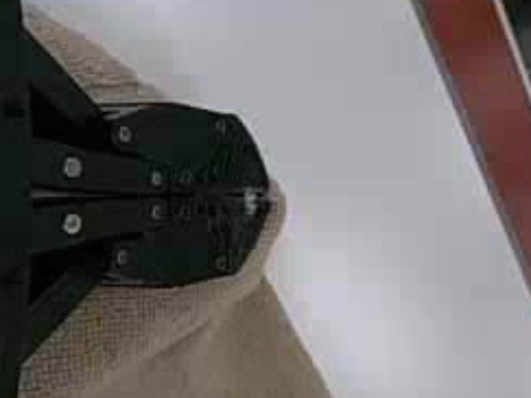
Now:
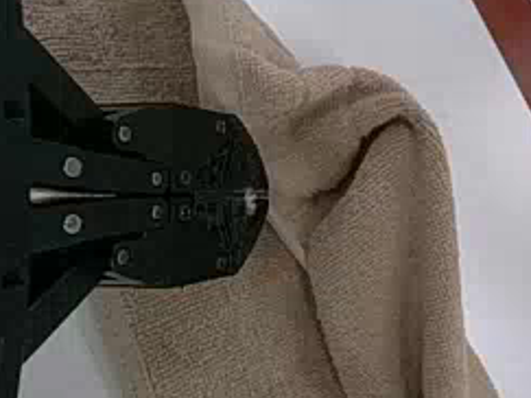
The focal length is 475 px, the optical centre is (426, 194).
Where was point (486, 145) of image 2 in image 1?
[415, 155]
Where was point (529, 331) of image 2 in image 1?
[435, 325]
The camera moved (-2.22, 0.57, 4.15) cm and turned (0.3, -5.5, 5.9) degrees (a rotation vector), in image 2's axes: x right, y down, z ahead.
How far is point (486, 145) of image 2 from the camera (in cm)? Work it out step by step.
Same point in image 1: (415, 155)
Lens distortion: small
With the camera's turn undone = (415, 155) rotated by (-0.3, 5.5, -5.9) degrees = (457, 156)
Parallax in x = 457 - 486 = -29 px
Pixels from centre = 457 - 426 = 31 px
Depth = (focal length * move right - pixels from centre * move ahead) / parallax = (475 * (-2.22) - 31 * 4.15) / (-29) = (-1054.5 - 128.65) / (-29) = -1183.15 / (-29) = 40.8 cm
